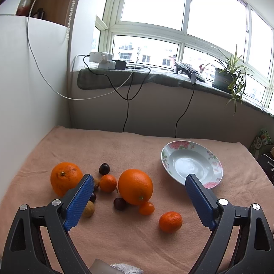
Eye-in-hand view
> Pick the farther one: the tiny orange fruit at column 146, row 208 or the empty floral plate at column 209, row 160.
The empty floral plate, I'd say.
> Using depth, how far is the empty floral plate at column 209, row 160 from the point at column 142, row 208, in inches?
Estimated: 10 inches.
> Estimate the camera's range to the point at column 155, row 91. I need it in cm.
That's 50 centimetres.
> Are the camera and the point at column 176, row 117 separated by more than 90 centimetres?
no
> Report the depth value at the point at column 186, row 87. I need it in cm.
That's 49 centimetres.
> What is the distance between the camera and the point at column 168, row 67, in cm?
It's roughly 117 centimetres from the lens.
